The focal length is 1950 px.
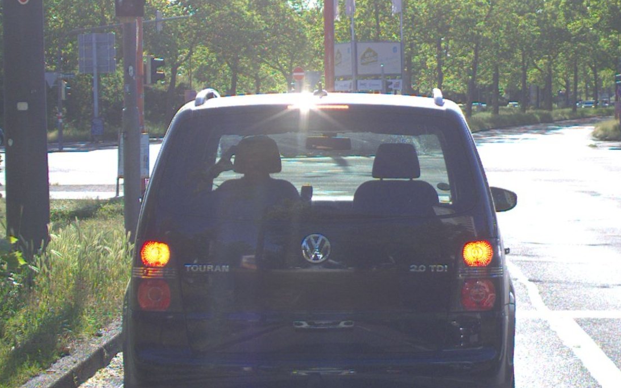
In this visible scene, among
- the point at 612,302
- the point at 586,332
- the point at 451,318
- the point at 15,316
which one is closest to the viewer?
the point at 451,318

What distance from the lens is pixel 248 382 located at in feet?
26.5

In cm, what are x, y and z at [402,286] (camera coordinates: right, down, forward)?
(38, 38, 810)

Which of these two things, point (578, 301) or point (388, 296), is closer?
point (388, 296)

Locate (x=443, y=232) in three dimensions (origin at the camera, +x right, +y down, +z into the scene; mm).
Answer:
(549, 156, 8062)

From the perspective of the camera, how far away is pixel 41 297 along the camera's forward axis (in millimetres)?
13862

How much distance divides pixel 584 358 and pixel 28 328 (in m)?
3.52

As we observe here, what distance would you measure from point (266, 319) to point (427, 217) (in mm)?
790

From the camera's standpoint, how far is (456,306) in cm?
805

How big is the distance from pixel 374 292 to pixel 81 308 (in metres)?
5.50

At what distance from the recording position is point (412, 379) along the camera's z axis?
313 inches

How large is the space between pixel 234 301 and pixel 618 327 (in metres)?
6.63

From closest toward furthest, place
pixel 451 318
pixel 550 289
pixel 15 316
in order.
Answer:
pixel 451 318, pixel 15 316, pixel 550 289

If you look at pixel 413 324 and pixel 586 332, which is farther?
pixel 586 332

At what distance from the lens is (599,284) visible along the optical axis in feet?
59.0

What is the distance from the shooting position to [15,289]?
1245 cm

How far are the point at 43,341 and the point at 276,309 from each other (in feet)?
12.9

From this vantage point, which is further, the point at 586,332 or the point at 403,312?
the point at 586,332

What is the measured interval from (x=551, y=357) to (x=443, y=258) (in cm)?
459

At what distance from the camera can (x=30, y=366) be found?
1057cm

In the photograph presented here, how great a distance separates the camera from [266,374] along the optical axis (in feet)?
26.2

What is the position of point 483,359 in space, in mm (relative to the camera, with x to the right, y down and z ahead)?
(716, 680, 8047)

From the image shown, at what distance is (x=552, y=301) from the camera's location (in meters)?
16.1
